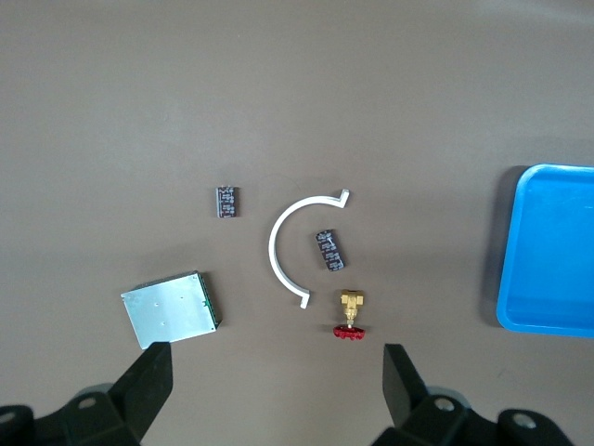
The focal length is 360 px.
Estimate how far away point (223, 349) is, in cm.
61.7
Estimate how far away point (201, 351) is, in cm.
61.8
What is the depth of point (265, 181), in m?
0.571
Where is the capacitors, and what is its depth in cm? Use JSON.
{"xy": [226, 201], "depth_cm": 55.3}
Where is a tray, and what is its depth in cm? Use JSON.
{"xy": [548, 252], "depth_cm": 57.2}
